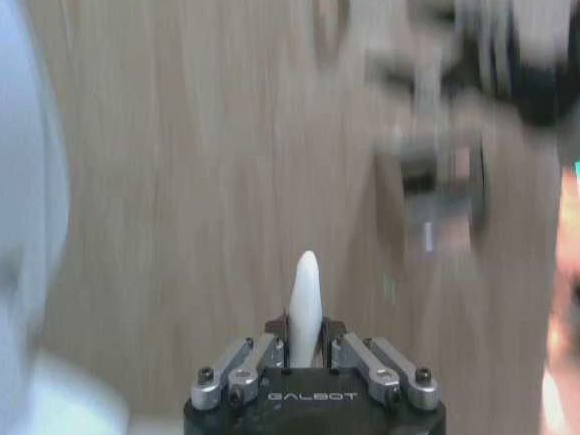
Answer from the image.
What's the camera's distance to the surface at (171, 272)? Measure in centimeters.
Around 51.8 centimeters
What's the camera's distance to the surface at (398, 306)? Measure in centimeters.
Around 57.6 centimeters
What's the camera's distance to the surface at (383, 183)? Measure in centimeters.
Around 53.7 centimeters
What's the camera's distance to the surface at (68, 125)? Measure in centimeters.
Around 49.1 centimeters
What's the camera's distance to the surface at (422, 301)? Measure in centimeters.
Around 57.6 centimeters
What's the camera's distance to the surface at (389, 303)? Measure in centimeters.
Around 57.7 centimeters
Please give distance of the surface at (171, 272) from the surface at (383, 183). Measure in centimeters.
Around 36.1 centimeters
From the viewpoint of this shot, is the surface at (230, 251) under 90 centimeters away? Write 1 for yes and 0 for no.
1
